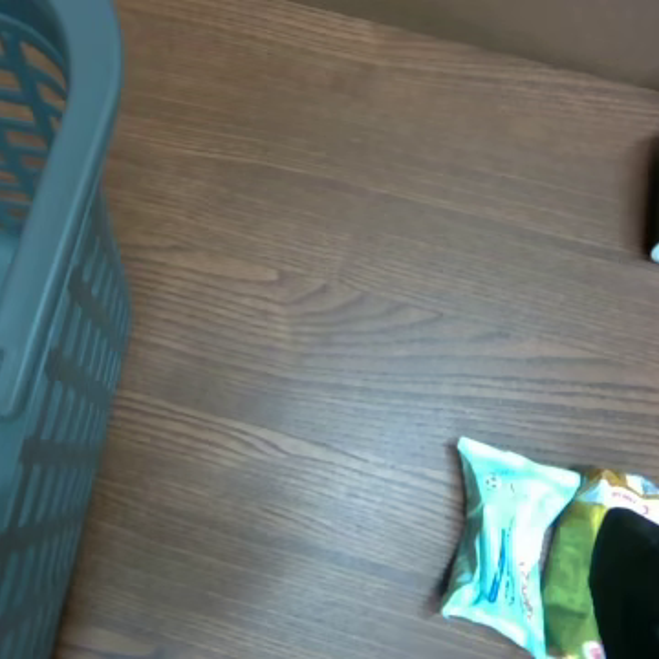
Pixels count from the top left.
Need depth of the snack pack at column 520, row 491 from the camera. Use cm. Tell me briefly.
About 41.1 cm.
Where is the snack pack at column 520, row 491 left-right relative to the gripper fingers, and how far (cm)? Tell me briefly.
That's 17.4 cm to the right.
